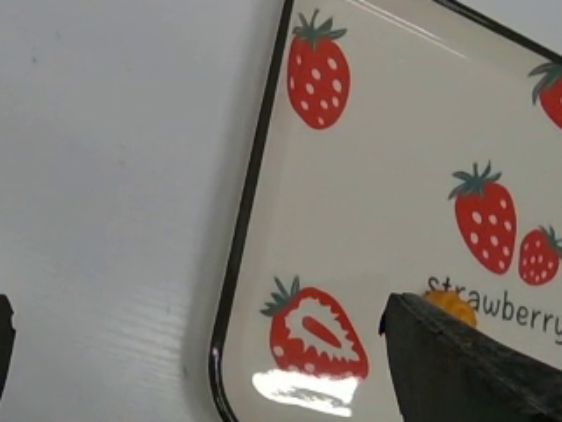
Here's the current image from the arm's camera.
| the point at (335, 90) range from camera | 36.6 centimeters |
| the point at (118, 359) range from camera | 29.4 centimeters |
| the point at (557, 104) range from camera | 44.4 centimeters |
